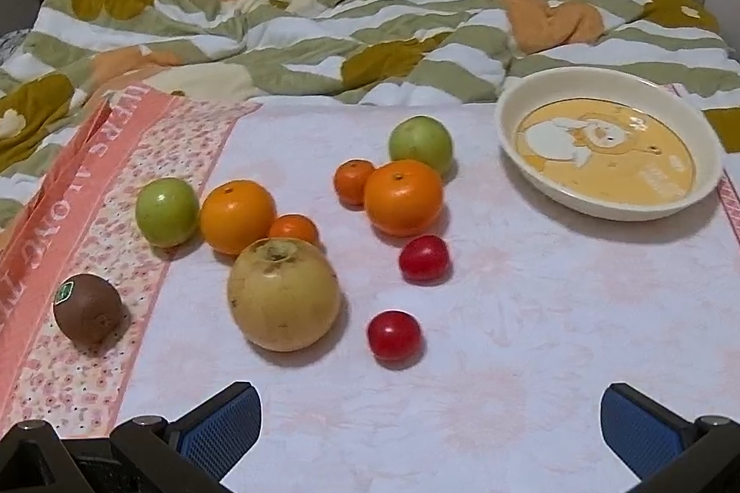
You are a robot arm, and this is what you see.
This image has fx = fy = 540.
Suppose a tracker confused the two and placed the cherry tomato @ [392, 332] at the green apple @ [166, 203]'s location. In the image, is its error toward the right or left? left
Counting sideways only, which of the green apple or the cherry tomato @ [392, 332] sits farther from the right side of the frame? the green apple
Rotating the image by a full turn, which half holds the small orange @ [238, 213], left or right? left
